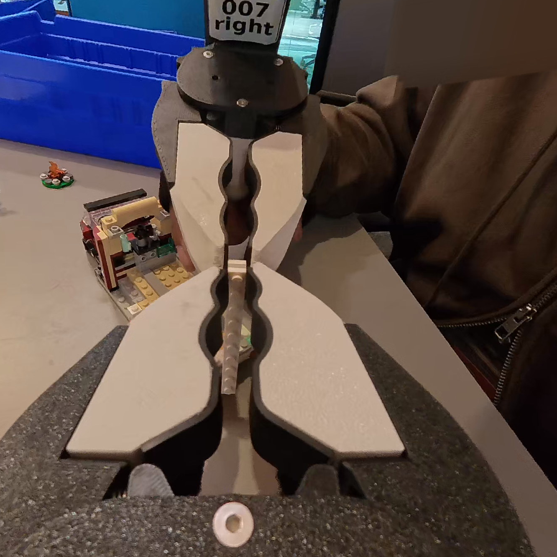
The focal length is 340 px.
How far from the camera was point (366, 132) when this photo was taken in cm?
37.4

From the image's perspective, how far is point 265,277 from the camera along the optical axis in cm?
11.7

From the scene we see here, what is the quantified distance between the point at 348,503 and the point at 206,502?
0.022m

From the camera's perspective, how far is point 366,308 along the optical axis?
302mm

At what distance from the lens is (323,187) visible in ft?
1.178

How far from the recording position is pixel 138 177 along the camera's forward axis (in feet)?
1.278

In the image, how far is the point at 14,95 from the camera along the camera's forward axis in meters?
0.355

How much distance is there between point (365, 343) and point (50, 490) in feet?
0.248

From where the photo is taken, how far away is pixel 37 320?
0.737ft

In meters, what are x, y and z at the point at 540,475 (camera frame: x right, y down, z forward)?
(0.157, 0.121, 0.222)

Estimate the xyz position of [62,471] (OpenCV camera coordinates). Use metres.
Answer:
(-0.039, 0.035, 0.054)

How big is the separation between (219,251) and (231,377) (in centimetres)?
6.6

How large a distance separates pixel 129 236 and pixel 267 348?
18.9 cm

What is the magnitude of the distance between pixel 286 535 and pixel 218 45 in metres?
0.231

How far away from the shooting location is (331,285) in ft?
1.033

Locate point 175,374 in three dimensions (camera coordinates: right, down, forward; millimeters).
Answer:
(-25, 23, 76)

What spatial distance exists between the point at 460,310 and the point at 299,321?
275mm

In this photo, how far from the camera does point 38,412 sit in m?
0.063
